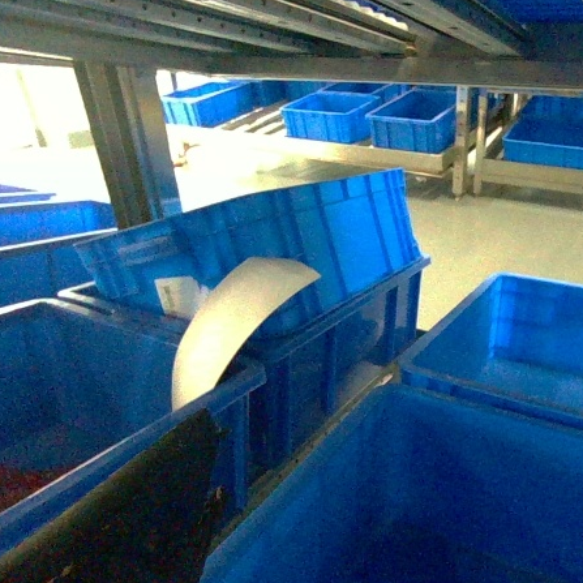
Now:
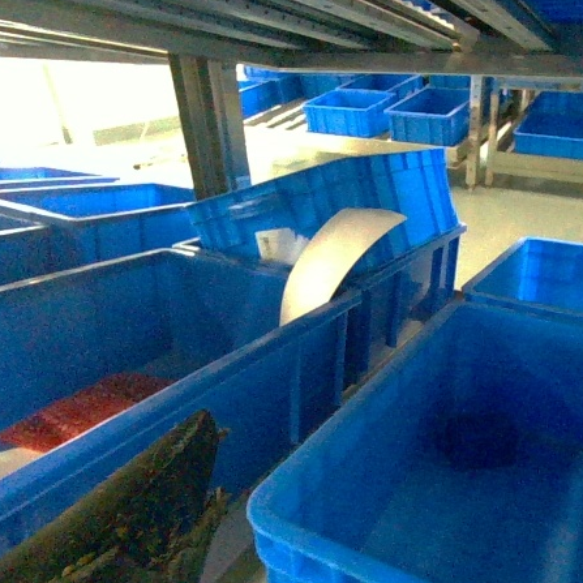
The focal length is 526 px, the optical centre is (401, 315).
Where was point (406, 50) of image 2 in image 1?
[351, 54]
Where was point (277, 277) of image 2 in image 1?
[167, 343]
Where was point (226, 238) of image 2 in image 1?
[122, 285]
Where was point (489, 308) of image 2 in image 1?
[428, 396]
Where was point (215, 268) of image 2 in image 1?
[99, 327]
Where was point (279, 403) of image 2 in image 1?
hidden
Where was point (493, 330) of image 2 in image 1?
[432, 423]
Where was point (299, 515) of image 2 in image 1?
out of view
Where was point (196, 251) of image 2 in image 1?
[82, 302]
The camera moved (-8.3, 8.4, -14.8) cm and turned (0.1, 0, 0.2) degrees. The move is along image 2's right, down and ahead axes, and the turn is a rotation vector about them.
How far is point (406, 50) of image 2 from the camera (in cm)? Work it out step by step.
In image 1: (351, 54)
Lens distortion: small
With the camera's turn undone = (351, 54) rotated by (-0.1, 0, -0.2) degrees = (350, 55)
Shift in x = 350 - 406 = -56 px
Pixels from centre = 350 - 401 = -51 px
Depth = (focal length * move right - pixels from centre * move ahead) / shift = (526 * (-8.3) - (-51) * (-14.8)) / (-56) = (-4365.8 - 754.8) / (-56) = -5120.6 / (-56) = 91.4 cm
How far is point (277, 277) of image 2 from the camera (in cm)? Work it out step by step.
In image 1: (167, 343)
Lens distortion: small
With the camera's turn undone = (167, 343) rotated by (-0.1, 0, -0.2) degrees = (167, 345)
Shift in x = 167 - 277 = -110 px
Pixels from centre = 167 - 401 = -234 px
Depth = (focal length * move right - pixels from centre * move ahead) / shift = (526 * (-8.3) - (-234) * (-14.8)) / (-110) = (-4365.8 - 3463.2) / (-110) = -7829 / (-110) = 71.2 cm
